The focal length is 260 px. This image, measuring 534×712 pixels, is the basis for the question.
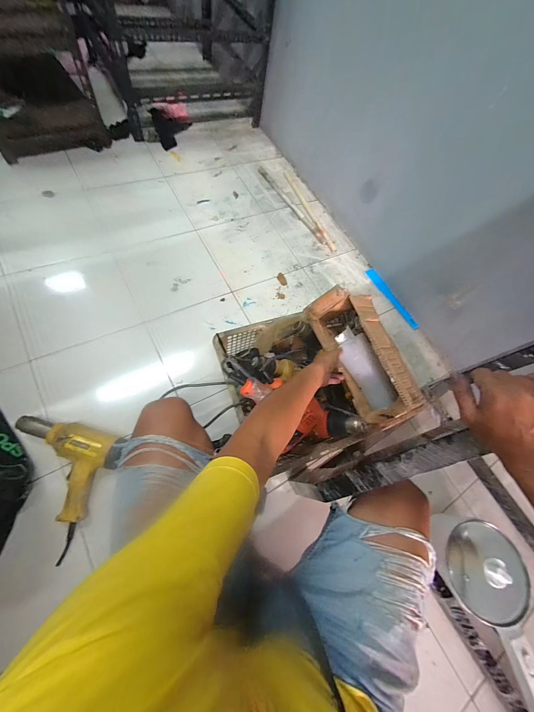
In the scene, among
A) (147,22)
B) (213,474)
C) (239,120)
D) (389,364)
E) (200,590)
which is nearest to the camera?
(200,590)

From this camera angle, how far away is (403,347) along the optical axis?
928 mm

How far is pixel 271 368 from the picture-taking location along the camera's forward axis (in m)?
0.682

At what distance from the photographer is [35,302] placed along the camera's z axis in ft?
2.360

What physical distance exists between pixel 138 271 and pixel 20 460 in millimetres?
579

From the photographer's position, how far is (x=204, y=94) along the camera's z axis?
1145 mm

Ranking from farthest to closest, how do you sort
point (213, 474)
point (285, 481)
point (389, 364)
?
point (285, 481) → point (389, 364) → point (213, 474)

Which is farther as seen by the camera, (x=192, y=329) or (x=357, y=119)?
(x=357, y=119)

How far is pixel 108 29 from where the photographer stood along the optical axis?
0.833 meters

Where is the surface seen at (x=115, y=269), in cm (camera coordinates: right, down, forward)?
(-47.3, -26.9, 82.6)

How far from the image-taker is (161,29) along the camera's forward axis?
4.737ft

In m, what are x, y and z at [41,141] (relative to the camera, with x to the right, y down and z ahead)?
(-0.776, -0.737, 0.911)

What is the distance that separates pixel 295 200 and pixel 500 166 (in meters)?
0.665

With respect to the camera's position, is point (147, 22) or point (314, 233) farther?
point (147, 22)

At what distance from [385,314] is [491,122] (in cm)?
54.7

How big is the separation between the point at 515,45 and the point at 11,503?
57.29 inches

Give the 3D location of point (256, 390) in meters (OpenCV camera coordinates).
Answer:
(-0.021, 0.071, 0.550)

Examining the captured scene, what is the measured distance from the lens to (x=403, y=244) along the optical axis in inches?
36.95

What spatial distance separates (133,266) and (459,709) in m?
1.358

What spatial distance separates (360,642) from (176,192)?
128.7 centimetres

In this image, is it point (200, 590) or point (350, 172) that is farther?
point (350, 172)

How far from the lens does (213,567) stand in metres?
0.210

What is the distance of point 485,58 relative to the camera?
618mm
